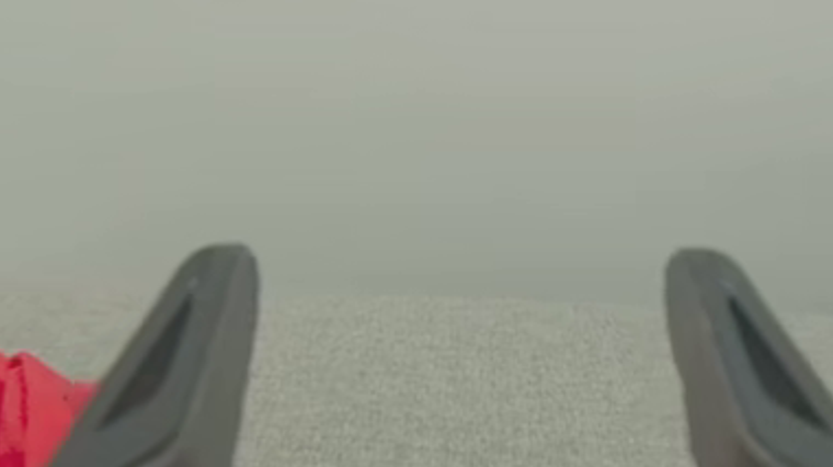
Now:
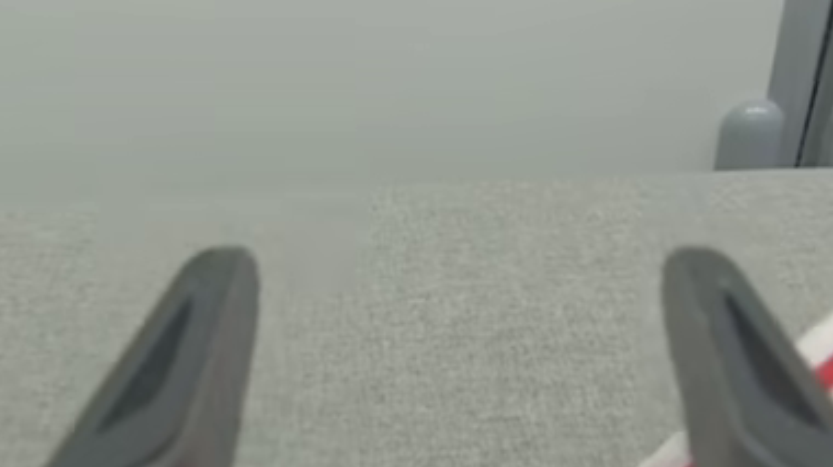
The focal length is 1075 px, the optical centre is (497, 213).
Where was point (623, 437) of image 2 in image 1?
out of view
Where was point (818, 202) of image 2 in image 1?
out of view
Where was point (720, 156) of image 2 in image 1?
out of view
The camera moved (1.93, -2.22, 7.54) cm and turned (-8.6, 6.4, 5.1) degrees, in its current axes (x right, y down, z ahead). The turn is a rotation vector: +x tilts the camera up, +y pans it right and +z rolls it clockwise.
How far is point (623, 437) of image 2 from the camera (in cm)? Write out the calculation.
Match in image 1: out of view, so can't triangulate
Depth ≈ 24.5 cm
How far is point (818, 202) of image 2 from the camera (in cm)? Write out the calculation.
Match in image 1: out of view, so can't triangulate
Depth ≈ 34.7 cm
